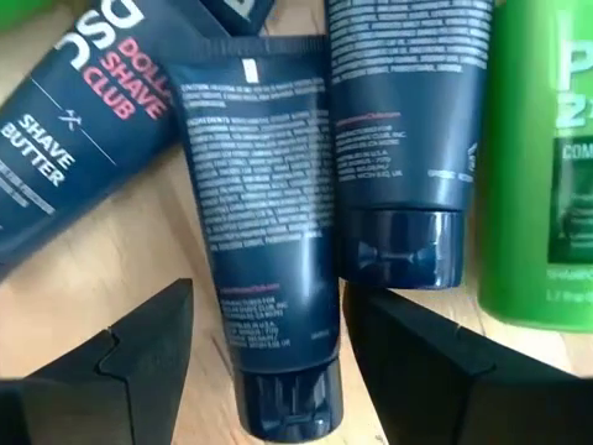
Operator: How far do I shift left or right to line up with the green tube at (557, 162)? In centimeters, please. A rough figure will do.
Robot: right by 6
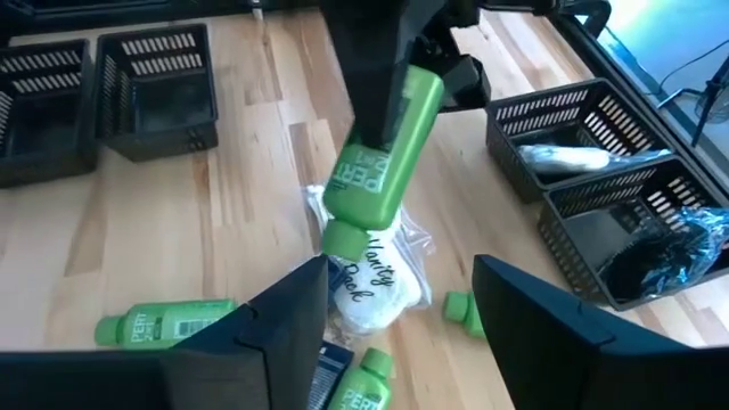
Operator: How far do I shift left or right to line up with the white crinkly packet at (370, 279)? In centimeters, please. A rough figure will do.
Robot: left by 1
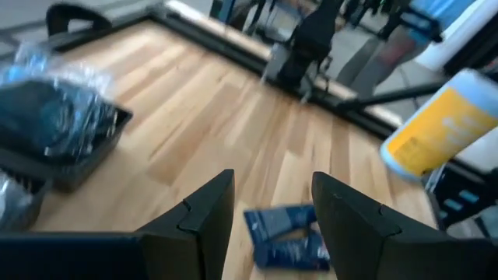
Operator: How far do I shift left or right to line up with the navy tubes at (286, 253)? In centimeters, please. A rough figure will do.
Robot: right by 3
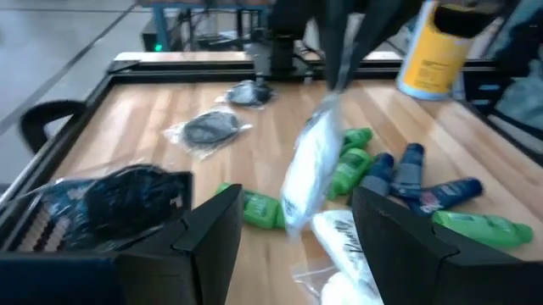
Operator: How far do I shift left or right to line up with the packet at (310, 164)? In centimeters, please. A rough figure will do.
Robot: right by 1
